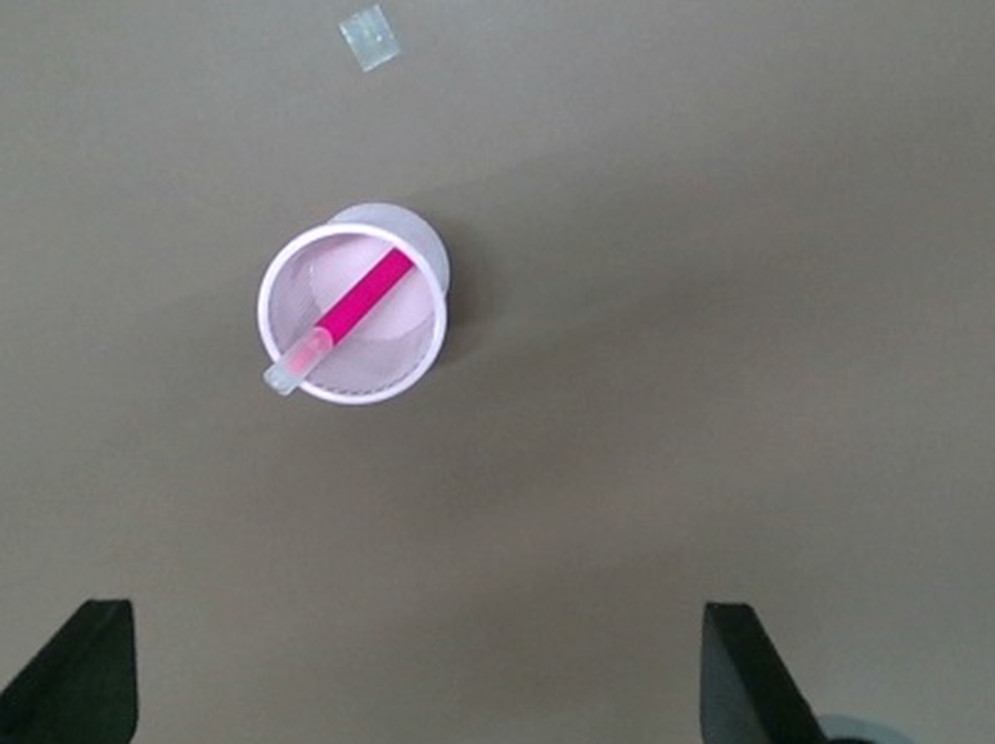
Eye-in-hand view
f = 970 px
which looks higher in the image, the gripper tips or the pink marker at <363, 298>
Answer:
In the image, the pink marker at <363, 298> appears higher than the gripper tips.
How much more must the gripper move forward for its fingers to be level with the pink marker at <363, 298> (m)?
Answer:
Still 0.324 metres.
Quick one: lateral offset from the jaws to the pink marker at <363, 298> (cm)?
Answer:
Looks like 5.1 centimetres left.
